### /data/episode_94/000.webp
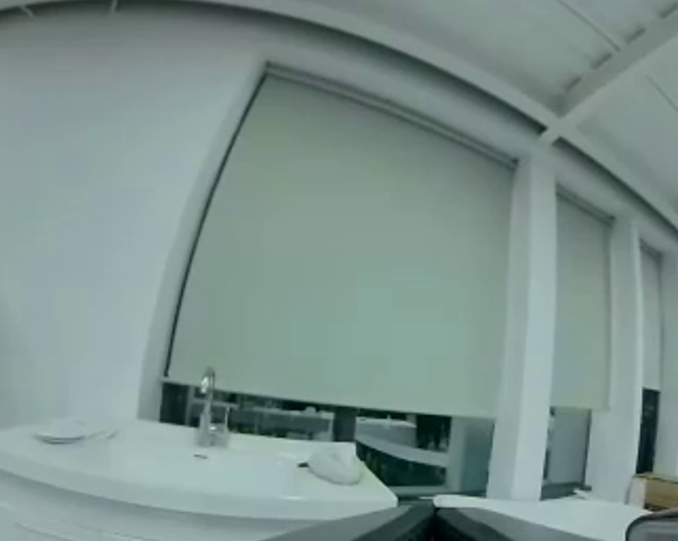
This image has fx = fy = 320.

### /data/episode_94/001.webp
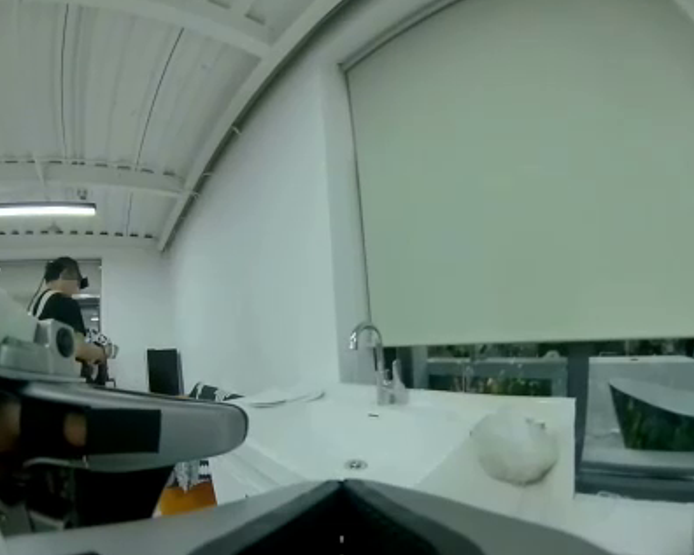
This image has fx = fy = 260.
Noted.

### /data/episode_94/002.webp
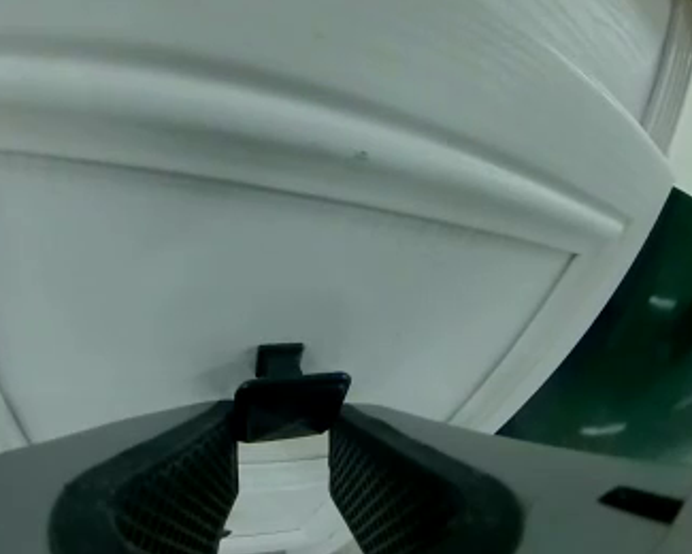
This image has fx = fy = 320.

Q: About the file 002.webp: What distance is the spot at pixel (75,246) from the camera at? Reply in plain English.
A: It's 0.07 m away.
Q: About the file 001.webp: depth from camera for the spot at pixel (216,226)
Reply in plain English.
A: About 2.09 m.
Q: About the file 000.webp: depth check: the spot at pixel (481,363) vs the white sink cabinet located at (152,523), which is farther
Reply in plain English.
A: Probably the spot at pixel (481,363).
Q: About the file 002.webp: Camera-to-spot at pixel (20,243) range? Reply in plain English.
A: Roughly 0.06 m.
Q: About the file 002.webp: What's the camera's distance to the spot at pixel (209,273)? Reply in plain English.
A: Estimated at 0.09 m.
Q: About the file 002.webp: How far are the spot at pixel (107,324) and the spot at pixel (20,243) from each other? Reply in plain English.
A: Straight line: 0.04 m.
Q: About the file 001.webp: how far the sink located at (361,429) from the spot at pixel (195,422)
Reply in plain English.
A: Estimated: 0.60 m.
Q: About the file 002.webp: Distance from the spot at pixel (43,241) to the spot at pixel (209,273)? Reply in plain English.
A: Around 0.05 m, point to point.
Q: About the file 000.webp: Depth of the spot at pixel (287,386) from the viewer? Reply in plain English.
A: Its depth is about 1.24 m.
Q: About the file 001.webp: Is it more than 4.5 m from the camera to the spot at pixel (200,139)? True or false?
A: false
